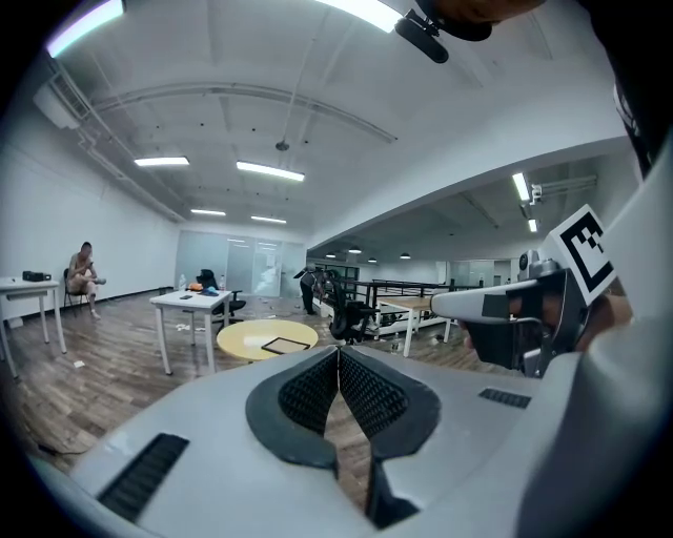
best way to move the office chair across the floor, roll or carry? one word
Roll
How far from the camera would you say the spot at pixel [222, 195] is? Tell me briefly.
The spot at pixel [222, 195] sits 4.8 metres from the camera.
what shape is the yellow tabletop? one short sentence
The yellow tabletop is round.
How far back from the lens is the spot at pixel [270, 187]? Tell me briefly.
In this image, the depth of the spot at pixel [270, 187] is roughly 4.5 metres.
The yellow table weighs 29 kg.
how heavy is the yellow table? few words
It weighs 29 kg
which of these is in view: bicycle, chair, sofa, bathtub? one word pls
Chair
